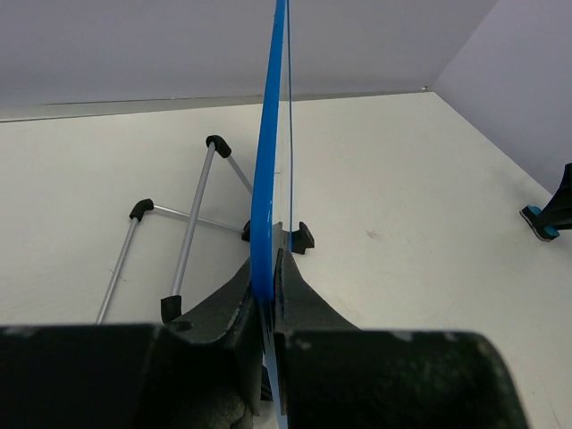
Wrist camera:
Is pixel (296, 36) further away from the camera than pixel (45, 248)? (yes/no)
yes
Please verify whether the lens is less than 7 inches from pixel (201, 279). (yes/no)
no
What depth would a depth sensor at the camera report for pixel (105, 398)? Use inches.
1.2 inches from the camera.
Range to pixel (101, 120)? Use inches.
14.8 inches or so.
How far do you reckon pixel (296, 36) is from pixel (250, 63)? Use inches.
3.2 inches or so.
At what distance from the camera does pixel (351, 372) appear? Use inches.
Depth: 1.3 inches.
